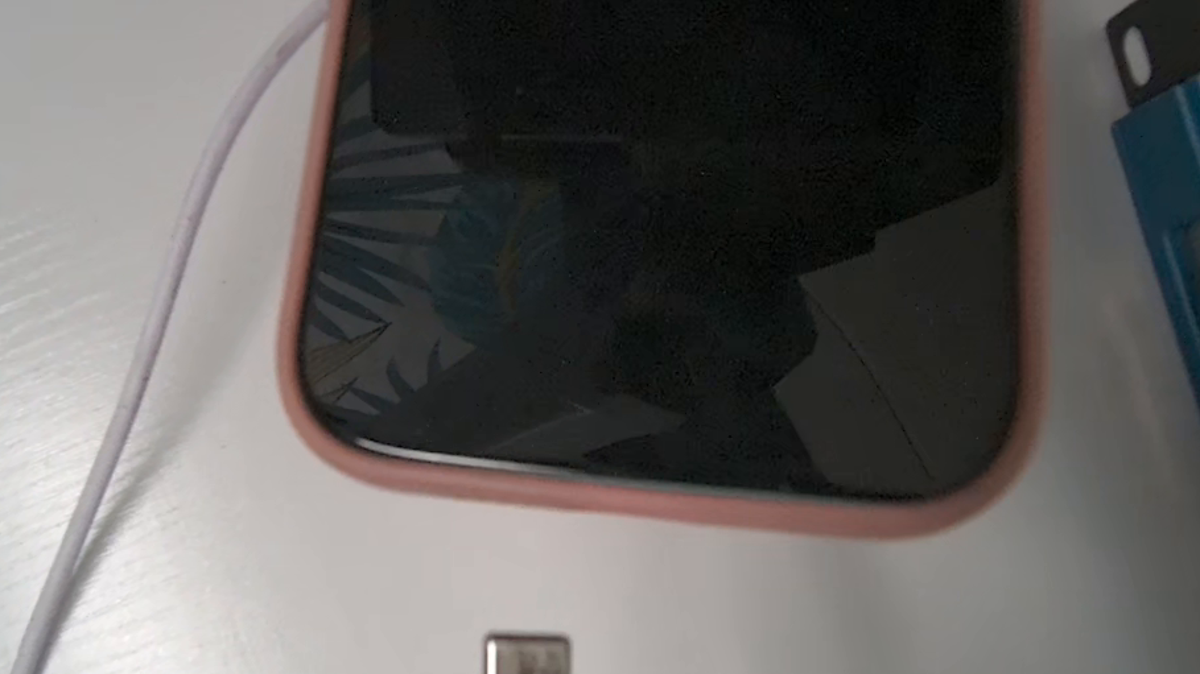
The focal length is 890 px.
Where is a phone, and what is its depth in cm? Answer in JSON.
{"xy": [664, 252], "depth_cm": 8.3}
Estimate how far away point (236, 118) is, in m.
0.199
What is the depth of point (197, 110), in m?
0.199
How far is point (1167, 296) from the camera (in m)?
0.195
